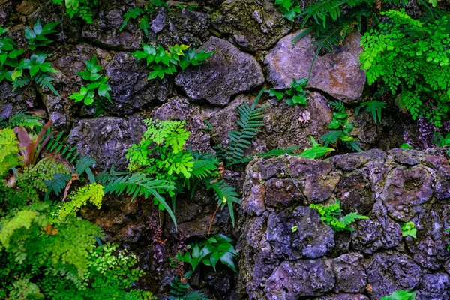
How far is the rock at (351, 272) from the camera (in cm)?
323.6
